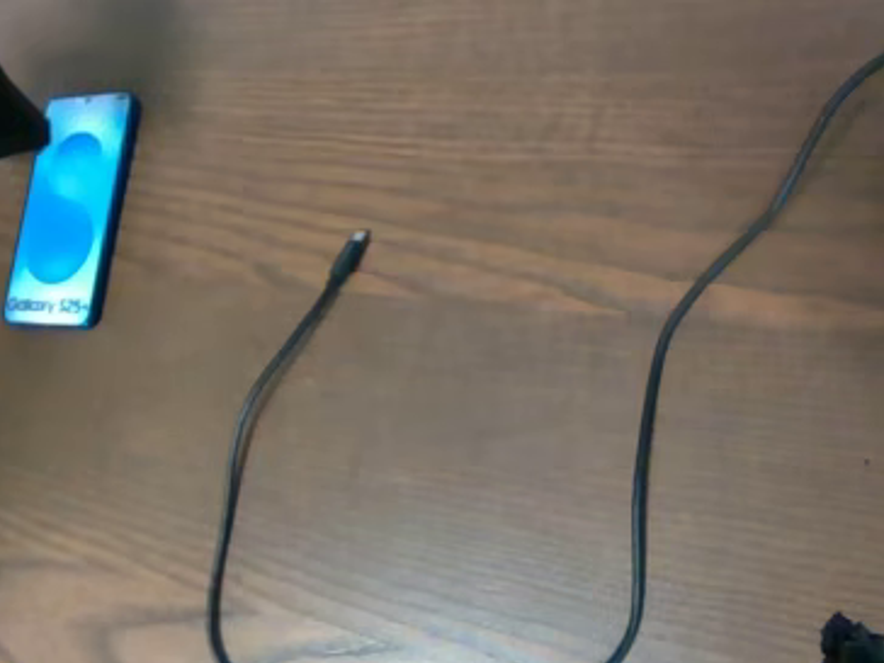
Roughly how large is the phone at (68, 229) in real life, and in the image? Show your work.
Real size ≈ 15.0 cm
Edges: (49, 325), (95, 96)
Size in pixels = √((95 - 49)² + (325 - 96)²) = 234 px
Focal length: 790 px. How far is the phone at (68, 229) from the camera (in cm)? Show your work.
Distance = focal length × real size / size in pixels = 790 × 15.0 / 234 = 50.6 cm
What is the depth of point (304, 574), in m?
0.416
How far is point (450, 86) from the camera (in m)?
0.429
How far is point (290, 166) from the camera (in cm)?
45.7
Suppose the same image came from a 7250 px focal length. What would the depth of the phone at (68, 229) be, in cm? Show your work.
Distance = focal length × real size / size in pixels = 7250 × 15.0 / 234 = 464.7 cm
